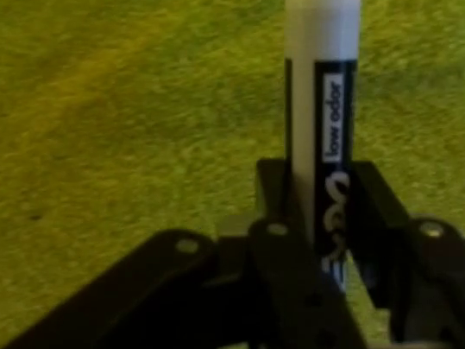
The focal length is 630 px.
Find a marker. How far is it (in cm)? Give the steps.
Position in the image: (322, 2)
Edge pixels: (285, 136), (351, 136)
Span in pixels = 351 - 285 = 66 px
Real span: about 1.6 cm
Distance from the camera = focal length * real span / span in pixels = 630 * 1.6 / 66 = 15.3 cm
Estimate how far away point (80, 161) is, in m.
0.21
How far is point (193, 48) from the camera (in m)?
0.20
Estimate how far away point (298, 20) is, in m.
0.15
